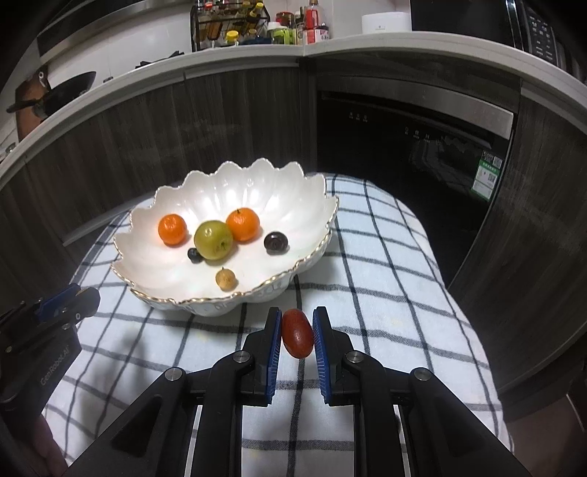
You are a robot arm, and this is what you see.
more distant of the oblong red fruit near (296,333) / point (375,235): Point (375,235)
more remote of point (277,123) and point (327,434): Point (277,123)
point (206,274) or point (152,158) farther away: Point (152,158)
depth of point (354,133): 0.550 meters
